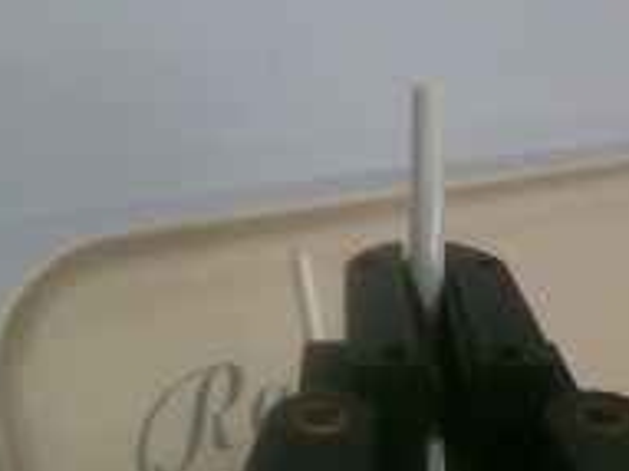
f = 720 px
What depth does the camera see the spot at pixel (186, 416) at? About 17.0 centimetres
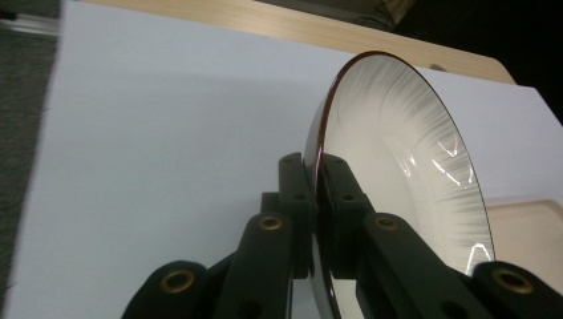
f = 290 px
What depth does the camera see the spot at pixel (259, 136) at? About 27.6 centimetres
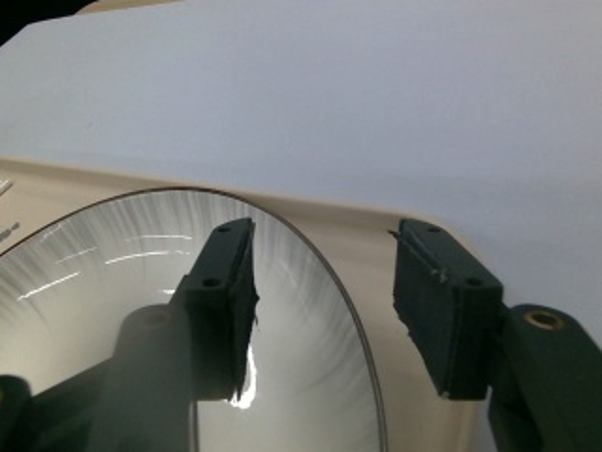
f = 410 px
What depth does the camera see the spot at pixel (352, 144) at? About 20.0 centimetres
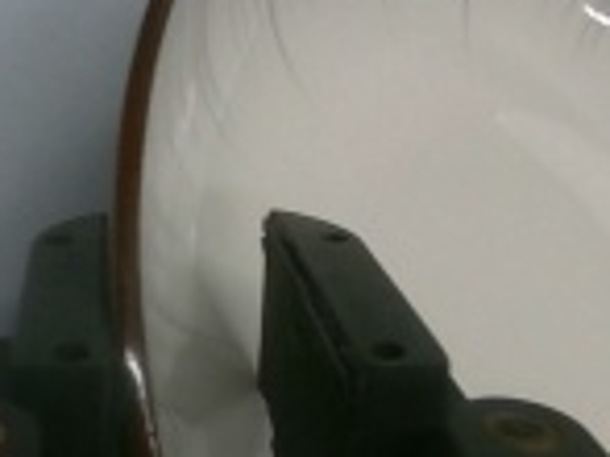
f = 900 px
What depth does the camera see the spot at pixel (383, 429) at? About 7.5 centimetres
